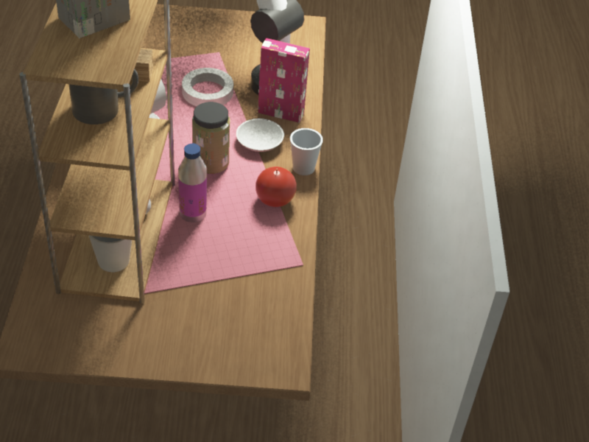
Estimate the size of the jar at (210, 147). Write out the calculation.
True size ≈ 14.5 cm
Edges: (210, 102), (210, 173)
Size in the image = 173 - 102 = 71 px
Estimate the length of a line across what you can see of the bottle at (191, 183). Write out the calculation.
True size ≈ 5.1 cm
Edges: (179, 183), (206, 183)
Size in the image = 206 - 179 = 27 px
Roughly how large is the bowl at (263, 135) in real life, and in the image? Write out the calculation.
True size ≈ 9.7 cm
Edges: (236, 135), (283, 135)
Size in the image = 283 - 236 = 47 px
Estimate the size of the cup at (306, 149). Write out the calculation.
True size ≈ 9.4 cm
Edges: (306, 128), (306, 174)
Size in the image = 174 - 128 = 46 px
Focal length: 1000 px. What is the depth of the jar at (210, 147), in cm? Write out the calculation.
Distance = focal length × true size / size in the image = 1000 × 14.5 / 71 = 204.2 cm
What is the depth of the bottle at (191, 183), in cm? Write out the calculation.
Distance = focal length × true size / size in the image = 1000 × 5.1 / 27 = 188.9 cm
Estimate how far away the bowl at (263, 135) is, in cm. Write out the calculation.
Distance = focal length × true size / size in the image = 1000 × 9.7 / 47 = 206.4 cm
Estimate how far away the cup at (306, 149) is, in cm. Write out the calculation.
Distance = focal length × true size / size in the image = 1000 × 9.4 / 46 = 204.3 cm
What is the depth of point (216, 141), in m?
1.958
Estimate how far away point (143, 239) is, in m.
1.873
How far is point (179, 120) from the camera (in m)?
2.135
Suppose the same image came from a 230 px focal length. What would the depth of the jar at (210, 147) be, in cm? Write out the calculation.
Distance = focal length × true size / size in the image = 230 × 14.5 / 71 = 47.0 cm
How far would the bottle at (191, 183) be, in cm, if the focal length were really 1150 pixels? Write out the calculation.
Distance = focal length × true size / size in the image = 1150 × 5.1 / 27 = 217.2 cm
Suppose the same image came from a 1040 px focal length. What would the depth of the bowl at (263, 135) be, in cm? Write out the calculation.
Distance = focal length × true size / size in the image = 1040 × 9.7 / 47 = 214.6 cm
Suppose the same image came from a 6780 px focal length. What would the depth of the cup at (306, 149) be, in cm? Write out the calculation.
Distance = focal length × true size / size in the image = 6780 × 9.4 / 46 = 1385.5 cm
